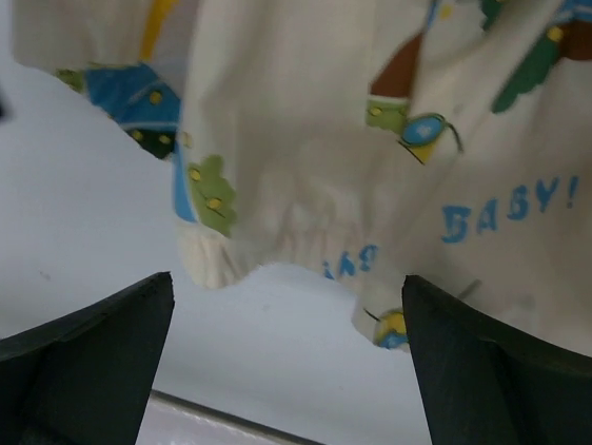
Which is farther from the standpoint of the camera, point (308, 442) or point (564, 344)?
point (308, 442)

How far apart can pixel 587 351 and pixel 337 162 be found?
11.7cm

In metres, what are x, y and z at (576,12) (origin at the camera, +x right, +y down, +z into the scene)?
(0.082, -0.061, 0.119)

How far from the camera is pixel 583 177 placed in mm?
143

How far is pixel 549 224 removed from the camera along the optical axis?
0.472ft

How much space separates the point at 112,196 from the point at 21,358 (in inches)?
7.21

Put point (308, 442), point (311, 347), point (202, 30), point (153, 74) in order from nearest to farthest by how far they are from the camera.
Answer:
point (202, 30), point (153, 74), point (311, 347), point (308, 442)

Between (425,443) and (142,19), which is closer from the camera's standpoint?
(142,19)

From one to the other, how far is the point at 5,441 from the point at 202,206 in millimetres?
102

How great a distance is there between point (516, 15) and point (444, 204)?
6.0 centimetres

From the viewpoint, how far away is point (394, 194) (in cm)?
17.6

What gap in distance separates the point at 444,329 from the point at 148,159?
18.0 centimetres

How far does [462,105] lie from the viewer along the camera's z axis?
0.135 meters

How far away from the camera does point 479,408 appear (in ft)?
0.270

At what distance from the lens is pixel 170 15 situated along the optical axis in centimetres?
13.7

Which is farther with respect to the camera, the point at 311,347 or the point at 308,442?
the point at 308,442

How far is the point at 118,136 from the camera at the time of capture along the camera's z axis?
0.224 meters

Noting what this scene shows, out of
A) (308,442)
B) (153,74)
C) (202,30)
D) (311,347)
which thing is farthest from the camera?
(308,442)

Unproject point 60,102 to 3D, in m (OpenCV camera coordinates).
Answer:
(-0.127, -0.065, 0.225)

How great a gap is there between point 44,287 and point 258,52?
25.1 centimetres

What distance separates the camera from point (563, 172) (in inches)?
5.52

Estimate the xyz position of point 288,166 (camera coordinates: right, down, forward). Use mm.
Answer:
(-3, -23, 169)

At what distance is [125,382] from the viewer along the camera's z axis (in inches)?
4.31
